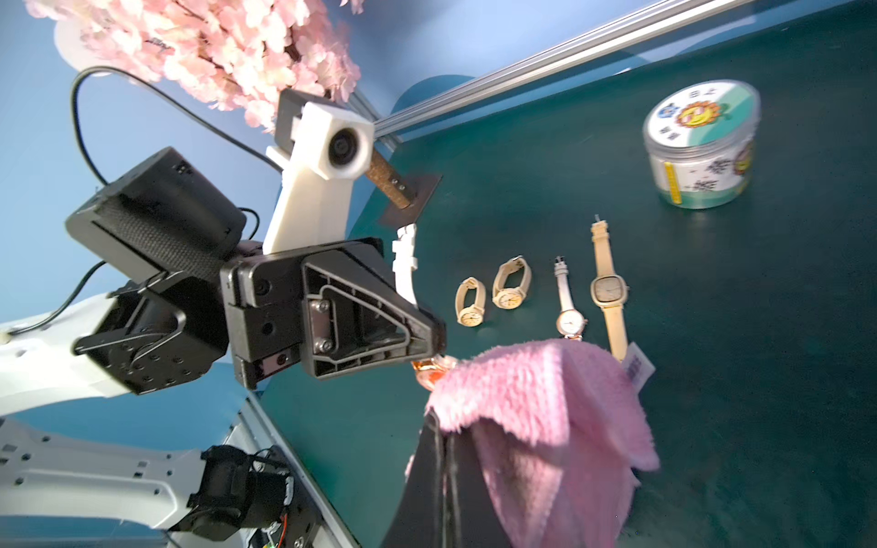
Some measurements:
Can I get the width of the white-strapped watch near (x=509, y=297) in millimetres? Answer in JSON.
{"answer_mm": 50}

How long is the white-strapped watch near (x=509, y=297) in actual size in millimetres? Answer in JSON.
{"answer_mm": 75}

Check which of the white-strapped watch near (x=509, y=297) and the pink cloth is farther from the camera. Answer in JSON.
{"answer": "white-strapped watch"}

